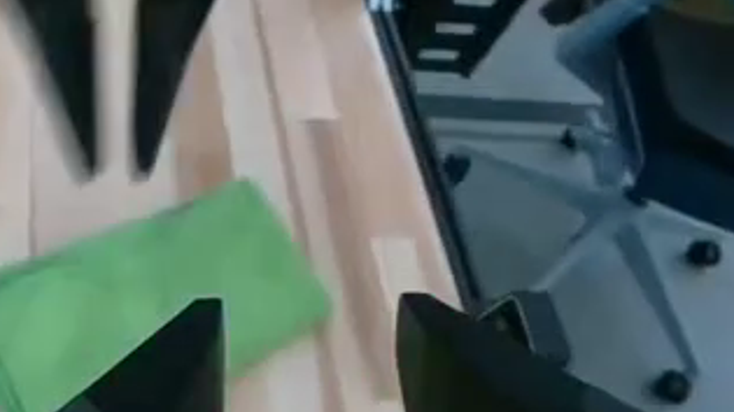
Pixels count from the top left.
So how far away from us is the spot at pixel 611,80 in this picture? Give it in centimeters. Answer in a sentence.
Relative to the camera, the spot at pixel 611,80 sits at a depth of 133.7 cm.

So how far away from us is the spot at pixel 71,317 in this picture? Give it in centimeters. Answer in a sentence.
Relative to the camera, the spot at pixel 71,317 sits at a depth of 40.3 cm.

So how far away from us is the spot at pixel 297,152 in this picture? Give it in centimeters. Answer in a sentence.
Relative to the camera, the spot at pixel 297,152 sits at a depth of 53.3 cm.

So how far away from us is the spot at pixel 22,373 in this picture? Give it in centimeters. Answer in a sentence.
Relative to the camera, the spot at pixel 22,373 sits at a depth of 37.7 cm.

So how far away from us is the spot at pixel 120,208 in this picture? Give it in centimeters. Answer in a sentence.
Relative to the camera, the spot at pixel 120,208 sits at a depth of 45.6 cm.

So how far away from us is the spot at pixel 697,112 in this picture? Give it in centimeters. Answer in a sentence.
Relative to the camera, the spot at pixel 697,112 sits at a depth of 114.7 cm.

